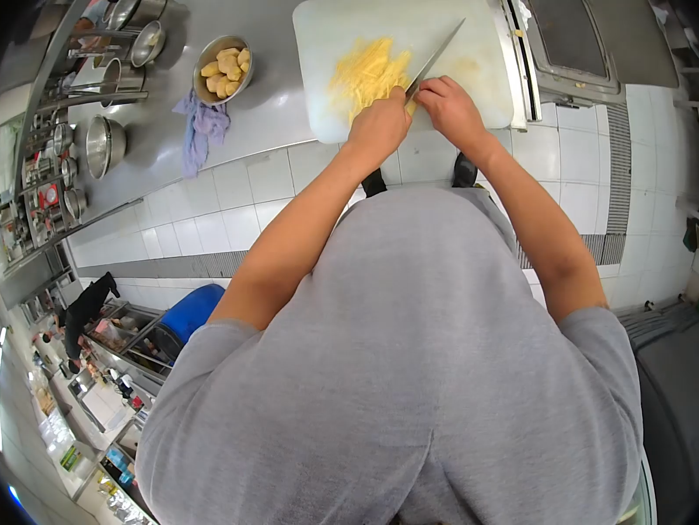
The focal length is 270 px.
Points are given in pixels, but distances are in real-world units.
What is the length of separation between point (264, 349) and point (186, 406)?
8.5cm

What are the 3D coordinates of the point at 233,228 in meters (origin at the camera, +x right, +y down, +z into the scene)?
(-0.823, -0.241, 1.765)

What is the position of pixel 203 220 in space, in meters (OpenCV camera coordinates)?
(-1.117, -0.317, 1.821)

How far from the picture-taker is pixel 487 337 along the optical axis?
0.562 feet

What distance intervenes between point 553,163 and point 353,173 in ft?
4.472

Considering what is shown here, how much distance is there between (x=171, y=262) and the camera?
214.5 centimetres

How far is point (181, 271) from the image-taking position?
7.108 feet

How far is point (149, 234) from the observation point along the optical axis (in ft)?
6.678

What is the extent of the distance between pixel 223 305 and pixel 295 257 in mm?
115

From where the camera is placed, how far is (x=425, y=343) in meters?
0.166

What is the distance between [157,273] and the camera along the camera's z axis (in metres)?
2.262

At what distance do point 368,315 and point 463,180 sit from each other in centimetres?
130.0

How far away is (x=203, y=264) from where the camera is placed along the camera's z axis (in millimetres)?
2090

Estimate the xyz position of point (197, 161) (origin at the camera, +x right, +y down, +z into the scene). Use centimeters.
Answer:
(-41.2, -27.1, 60.1)

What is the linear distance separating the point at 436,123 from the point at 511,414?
1.384 feet

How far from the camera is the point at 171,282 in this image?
92.45 inches

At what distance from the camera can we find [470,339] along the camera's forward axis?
0.169 metres
